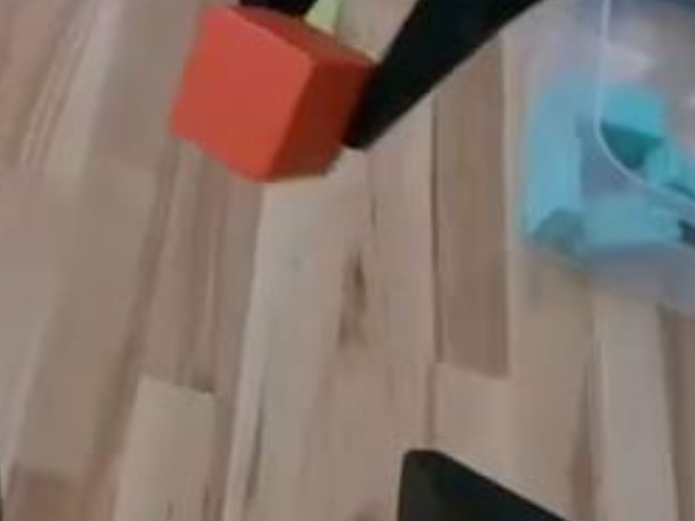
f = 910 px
What's the length of the vector from the surface at (85, 359) to the surface at (600, 178)?
=> The straight-line distance between the surface at (85, 359) and the surface at (600, 178) is 26.9cm.
Can you tell how far the surface at (654, 404) is from the camera?
=> The surface at (654, 404) is at a depth of 48.6cm.
What depth would a depth sensor at the camera report for the surface at (600, 178)?
=> Measured from the camera, the surface at (600, 178) is 48.3cm away.
Estimate how far from the lens the surface at (128, 361) is.
=> The camera is separated from the surface at (128, 361) by 38.3cm.
Of the surface at (85, 359) and the surface at (386, 319), which sits deeper in the scene?
=> From the camera's viewpoint, the farther of the surface at (85, 359) and the surface at (386, 319) is the surface at (386, 319).
